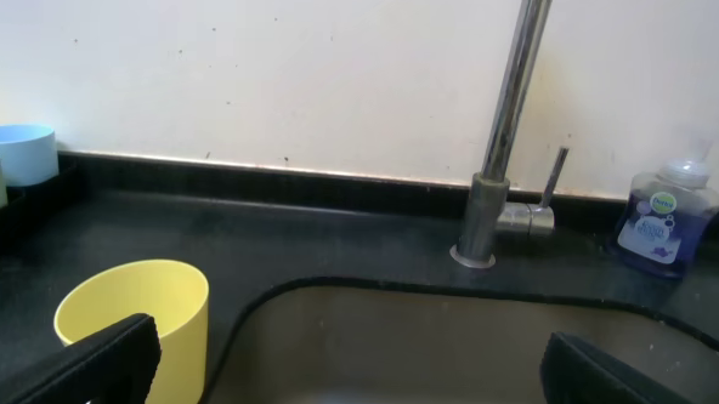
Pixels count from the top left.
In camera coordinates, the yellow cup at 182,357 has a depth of 0.218 meters.
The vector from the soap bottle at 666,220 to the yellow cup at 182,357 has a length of 0.464 meters.
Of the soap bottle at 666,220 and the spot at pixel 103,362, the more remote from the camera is the soap bottle at 666,220.
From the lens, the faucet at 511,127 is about 0.381 meters away.
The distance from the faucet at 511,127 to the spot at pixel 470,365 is 0.228 meters.
